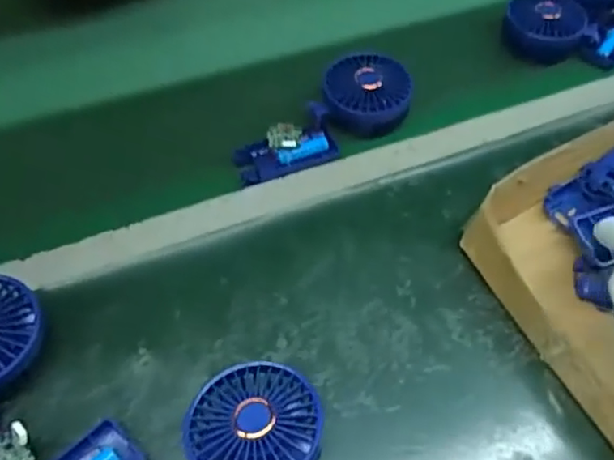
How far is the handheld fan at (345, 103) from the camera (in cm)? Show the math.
Opposite edges: (232, 160), (409, 74)
Actual size: about 19.2 cm
Size in the image = sqrt((409 - 232)^2 + (160 - 74)^2) = 197 px
Focal length: about 590 px
Depth = focal length * actual size / size in the image = 590 * 19.2 / 197 = 57.5 cm
